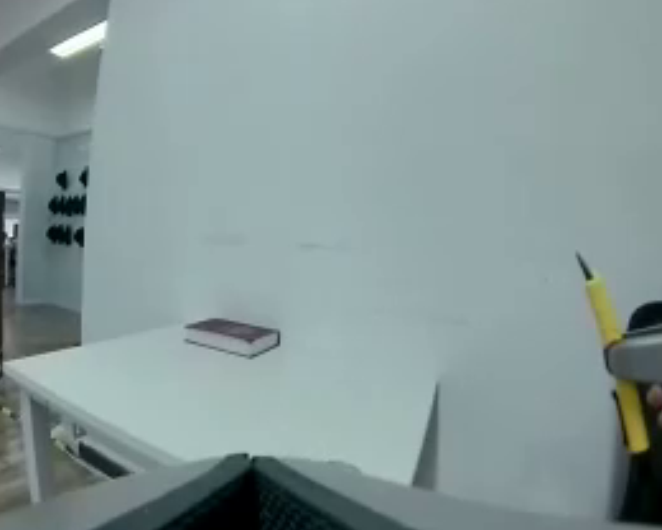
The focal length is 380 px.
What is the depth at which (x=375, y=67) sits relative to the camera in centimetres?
98.5

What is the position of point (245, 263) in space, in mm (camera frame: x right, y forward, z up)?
(-252, 1124, 4)

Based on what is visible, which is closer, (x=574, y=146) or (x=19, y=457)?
(x=574, y=146)

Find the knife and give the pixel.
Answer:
(630,411)

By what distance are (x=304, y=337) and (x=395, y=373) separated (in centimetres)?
27.1

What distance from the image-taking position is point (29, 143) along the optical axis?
162.65 inches

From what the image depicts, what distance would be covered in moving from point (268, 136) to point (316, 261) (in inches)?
15.69

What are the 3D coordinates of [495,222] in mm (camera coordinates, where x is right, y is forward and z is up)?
(391, 907, 98)

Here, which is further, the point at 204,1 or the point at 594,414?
the point at 204,1

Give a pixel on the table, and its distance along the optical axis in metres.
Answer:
(199, 393), 0.699 metres

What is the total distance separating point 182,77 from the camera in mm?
1198

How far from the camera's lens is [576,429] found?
2.772ft

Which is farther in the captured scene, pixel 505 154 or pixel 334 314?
pixel 334 314

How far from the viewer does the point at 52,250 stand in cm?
448.9

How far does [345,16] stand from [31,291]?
18.302 ft

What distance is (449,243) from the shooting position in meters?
0.942

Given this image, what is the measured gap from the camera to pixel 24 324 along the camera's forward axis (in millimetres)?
3380

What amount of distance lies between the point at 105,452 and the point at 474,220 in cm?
169.3

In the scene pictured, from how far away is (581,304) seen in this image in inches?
33.39
